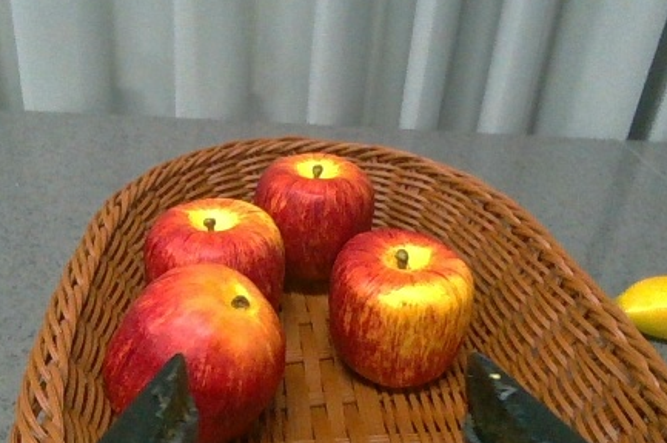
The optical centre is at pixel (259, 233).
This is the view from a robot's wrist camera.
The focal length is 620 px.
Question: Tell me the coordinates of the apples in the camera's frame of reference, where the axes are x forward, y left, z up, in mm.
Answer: (270, -61, -32)

